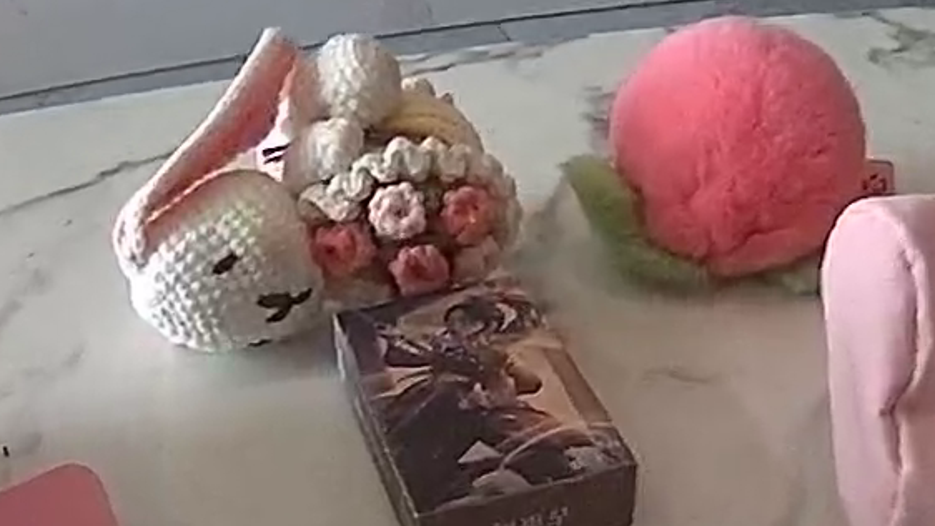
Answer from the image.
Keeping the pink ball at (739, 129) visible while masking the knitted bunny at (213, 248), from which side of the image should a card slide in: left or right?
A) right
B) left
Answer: B
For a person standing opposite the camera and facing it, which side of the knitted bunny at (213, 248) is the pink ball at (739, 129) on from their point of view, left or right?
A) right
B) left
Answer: B
